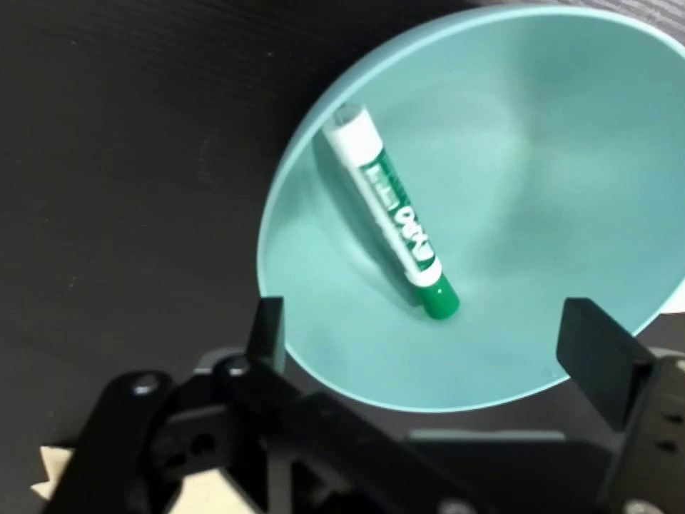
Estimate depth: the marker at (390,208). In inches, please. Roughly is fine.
It's roughly 9 inches from the lens.
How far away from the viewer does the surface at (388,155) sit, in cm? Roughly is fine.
Maybe 23 centimeters.
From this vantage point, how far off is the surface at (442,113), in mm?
226 millimeters from the camera.
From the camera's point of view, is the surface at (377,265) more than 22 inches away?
No
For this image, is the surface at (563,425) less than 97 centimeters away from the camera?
Yes
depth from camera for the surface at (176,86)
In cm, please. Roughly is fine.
Estimated at 20 centimeters.
